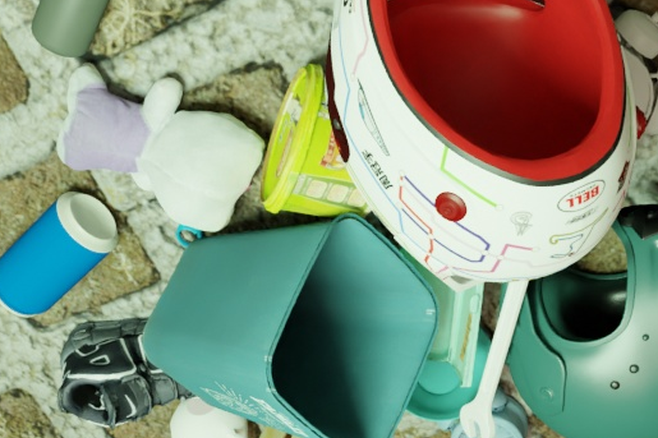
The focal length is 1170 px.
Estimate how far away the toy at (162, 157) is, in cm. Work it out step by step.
Opposite edges: (67, 87), (249, 185)
Real size ≈ 20.8 cm
Size in pixels = √((249 − 67)² + (185 − 87)²) = 207 px
Distance from the camera = focal length × real size ÷ size in pixels = 1170 × 20.8 ÷ 207 = 117.6 cm
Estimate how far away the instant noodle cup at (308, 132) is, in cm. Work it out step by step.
Opposite edges: (310, 63), (358, 213)
Real size ≈ 15.1 cm
Size in pixels = √((358 − 310)² + (213 − 63)²) = 157 px
Distance from the camera = focal length × real size ÷ size in pixels = 1170 × 15.1 ÷ 157 = 112.5 cm
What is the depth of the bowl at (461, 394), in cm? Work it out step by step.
Opposite edges: (488, 332), (421, 418)
Real size ≈ 11.8 cm
Size in pixels = √((488 − 421)² + (418 − 332)²) = 109 px
Distance from the camera = focal length × real size ÷ size in pixels = 1170 × 11.8 ÷ 109 = 126.7 cm
